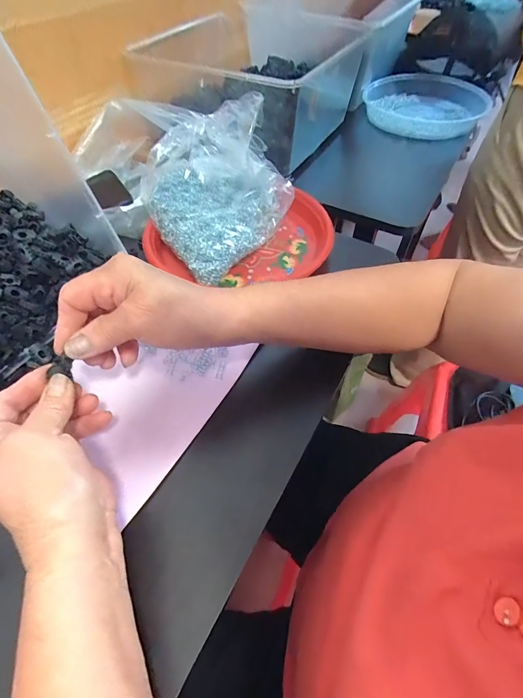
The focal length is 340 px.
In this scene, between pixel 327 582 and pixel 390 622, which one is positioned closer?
pixel 390 622

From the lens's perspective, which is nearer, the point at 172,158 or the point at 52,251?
the point at 52,251

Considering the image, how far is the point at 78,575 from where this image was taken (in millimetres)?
183

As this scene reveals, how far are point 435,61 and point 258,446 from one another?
107.5cm

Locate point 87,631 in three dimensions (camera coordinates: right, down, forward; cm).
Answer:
(-8.9, 14.4, 17.5)

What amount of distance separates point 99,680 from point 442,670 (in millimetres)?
166

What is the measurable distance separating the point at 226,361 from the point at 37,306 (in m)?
0.200

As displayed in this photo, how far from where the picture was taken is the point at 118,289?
0.230 meters

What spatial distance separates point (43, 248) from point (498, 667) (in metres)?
0.483

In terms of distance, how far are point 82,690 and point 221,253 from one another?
0.370 m

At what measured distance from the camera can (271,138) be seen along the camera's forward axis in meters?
0.534

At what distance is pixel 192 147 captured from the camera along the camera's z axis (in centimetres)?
44.2

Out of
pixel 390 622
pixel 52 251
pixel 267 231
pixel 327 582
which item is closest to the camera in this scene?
pixel 390 622

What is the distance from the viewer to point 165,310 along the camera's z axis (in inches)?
9.28

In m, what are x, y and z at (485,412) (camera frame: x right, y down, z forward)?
(0.354, 0.100, 0.544)

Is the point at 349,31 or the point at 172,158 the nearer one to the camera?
the point at 172,158

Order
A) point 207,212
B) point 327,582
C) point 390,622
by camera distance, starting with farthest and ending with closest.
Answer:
point 207,212 → point 327,582 → point 390,622

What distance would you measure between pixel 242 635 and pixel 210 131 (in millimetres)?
613

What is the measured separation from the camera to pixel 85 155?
19.20 inches

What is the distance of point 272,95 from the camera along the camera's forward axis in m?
0.483

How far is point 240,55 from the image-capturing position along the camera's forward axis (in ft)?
2.240

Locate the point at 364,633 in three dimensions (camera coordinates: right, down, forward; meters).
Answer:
(0.065, 0.178, 0.217)

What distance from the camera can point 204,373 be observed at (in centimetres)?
34.6
